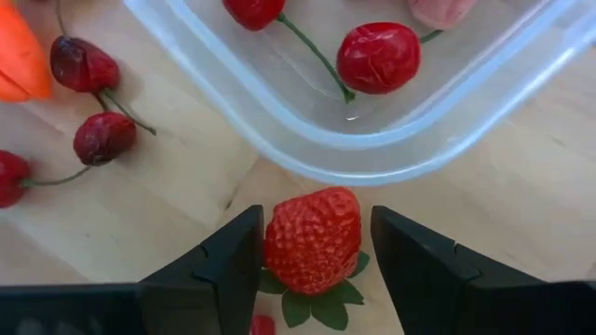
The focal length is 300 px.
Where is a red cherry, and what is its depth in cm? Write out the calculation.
Location: (379, 50)
Endpoints: (337, 58), (420, 58)
Apparent span = 420 - 337 = 83 px
Real span ≈ 2.9 cm
Depth = focal length * real span / apparent span = 300 * 2.9 / 83 = 10.5 cm
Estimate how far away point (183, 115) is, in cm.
12.6
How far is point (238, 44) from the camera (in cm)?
12.4
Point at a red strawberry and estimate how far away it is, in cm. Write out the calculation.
Location: (313, 235)
Endpoints: (312, 194), (312, 294)
Apparent span = 294 - 194 = 100 px
Real span ≈ 3.3 cm
Depth = focal length * real span / apparent span = 300 * 3.3 / 100 = 9.9 cm
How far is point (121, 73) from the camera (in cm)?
12.9
